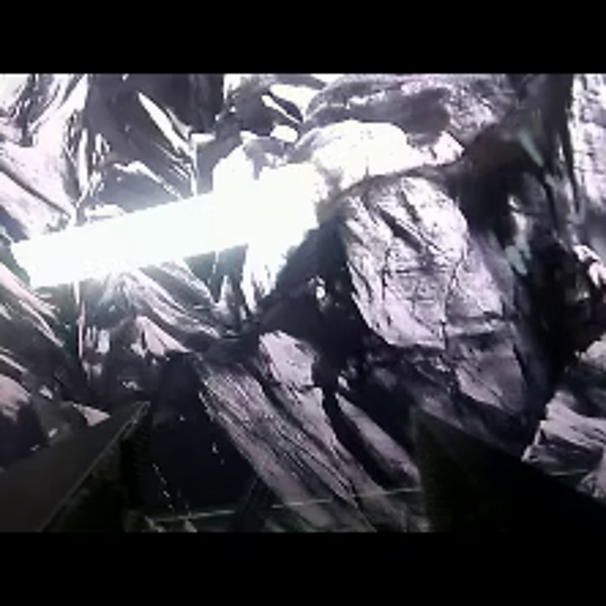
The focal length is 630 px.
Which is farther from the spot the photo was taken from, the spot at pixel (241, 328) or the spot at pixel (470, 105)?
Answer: spot at pixel (241, 328)
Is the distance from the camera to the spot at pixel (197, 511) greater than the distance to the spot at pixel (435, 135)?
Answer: Yes
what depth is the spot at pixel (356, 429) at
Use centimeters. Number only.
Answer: 32.6
